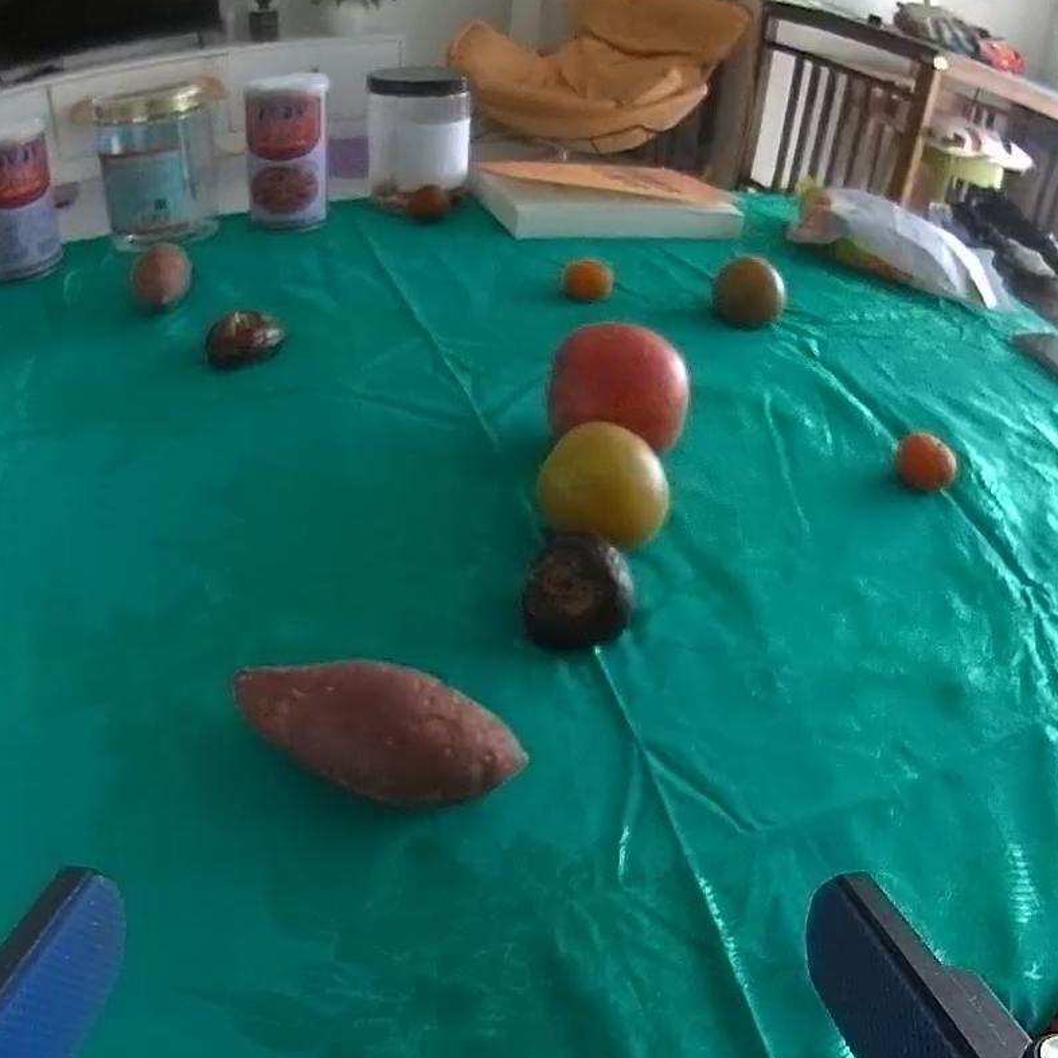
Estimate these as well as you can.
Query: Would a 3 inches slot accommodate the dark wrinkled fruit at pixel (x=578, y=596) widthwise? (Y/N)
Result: Y
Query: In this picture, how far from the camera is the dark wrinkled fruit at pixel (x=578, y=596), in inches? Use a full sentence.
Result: The dark wrinkled fruit at pixel (x=578, y=596) has a depth from the camera of 11.4 inches.
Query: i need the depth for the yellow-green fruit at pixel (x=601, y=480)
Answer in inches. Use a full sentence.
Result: The yellow-green fruit at pixel (x=601, y=480) is at a depth of 12.1 inches.
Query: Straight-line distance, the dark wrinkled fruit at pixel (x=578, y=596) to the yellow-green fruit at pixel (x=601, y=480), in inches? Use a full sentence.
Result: The distance from the dark wrinkled fruit at pixel (x=578, y=596) to the yellow-green fruit at pixel (x=601, y=480) is 2.0 inches.
